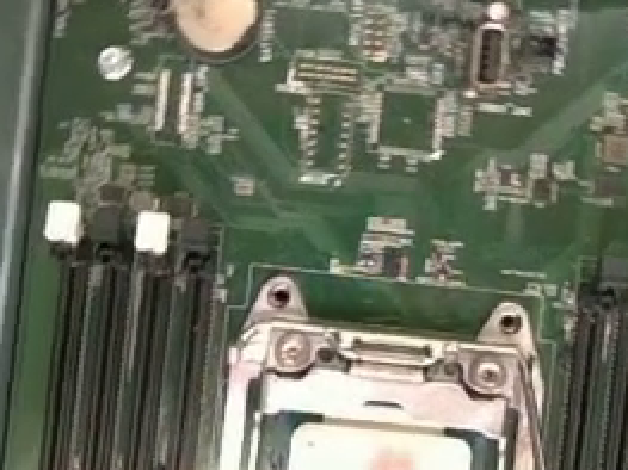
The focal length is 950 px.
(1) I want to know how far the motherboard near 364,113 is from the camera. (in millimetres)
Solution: 230 millimetres.
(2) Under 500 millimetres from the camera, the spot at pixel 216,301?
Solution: Yes
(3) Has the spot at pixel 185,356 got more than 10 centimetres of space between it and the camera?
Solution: Yes
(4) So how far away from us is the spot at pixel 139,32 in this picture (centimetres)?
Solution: Close to 23.1 centimetres.
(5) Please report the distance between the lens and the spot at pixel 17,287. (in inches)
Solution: It's about 9.0 inches away.
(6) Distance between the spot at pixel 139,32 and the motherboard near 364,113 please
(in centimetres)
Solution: Approximately 5.8 centimetres.
